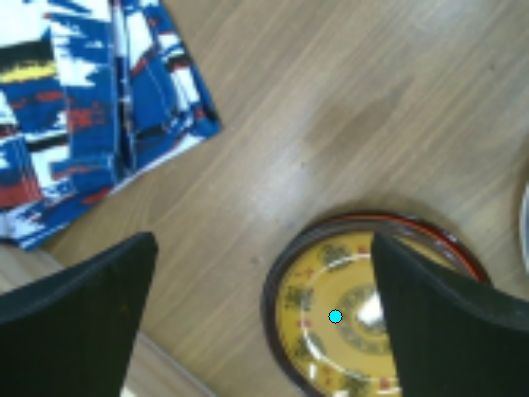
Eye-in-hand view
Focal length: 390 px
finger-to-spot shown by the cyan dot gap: 6.1 in
